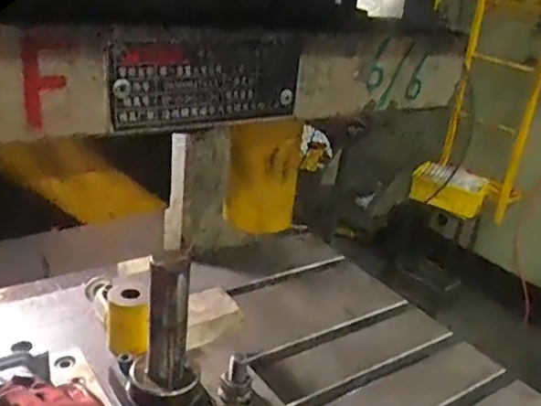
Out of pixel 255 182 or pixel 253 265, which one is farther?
pixel 253 265

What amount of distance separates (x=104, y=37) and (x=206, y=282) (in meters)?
0.82

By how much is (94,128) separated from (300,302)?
0.79 m

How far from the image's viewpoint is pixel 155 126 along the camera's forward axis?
0.27 metres

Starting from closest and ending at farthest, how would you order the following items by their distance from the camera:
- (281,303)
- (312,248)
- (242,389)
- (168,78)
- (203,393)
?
(168,78) < (203,393) < (242,389) < (281,303) < (312,248)

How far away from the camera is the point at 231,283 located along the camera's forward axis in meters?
1.05

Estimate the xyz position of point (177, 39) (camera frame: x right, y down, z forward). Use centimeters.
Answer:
(-4.0, -7.1, 25.4)

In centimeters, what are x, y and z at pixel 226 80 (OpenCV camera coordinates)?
(-2.1, -5.8, 27.7)

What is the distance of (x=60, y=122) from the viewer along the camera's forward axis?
241 mm

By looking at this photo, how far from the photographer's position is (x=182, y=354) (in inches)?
22.79

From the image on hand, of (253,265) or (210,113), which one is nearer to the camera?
(210,113)

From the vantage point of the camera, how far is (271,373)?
836 mm

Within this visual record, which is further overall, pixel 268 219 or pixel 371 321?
pixel 371 321

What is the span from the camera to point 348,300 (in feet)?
3.44

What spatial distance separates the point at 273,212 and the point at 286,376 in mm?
501

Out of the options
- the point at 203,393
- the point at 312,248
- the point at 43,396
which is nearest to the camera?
the point at 43,396

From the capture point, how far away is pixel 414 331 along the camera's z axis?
3.337 ft

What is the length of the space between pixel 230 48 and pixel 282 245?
38.38 inches

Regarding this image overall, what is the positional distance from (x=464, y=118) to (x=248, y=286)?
1.64 m

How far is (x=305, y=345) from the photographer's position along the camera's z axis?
87.7cm

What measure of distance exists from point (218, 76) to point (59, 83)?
72 millimetres

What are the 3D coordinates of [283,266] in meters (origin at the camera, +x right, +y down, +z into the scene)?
(0.029, 0.136, 1.239)

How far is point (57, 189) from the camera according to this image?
34.6 cm
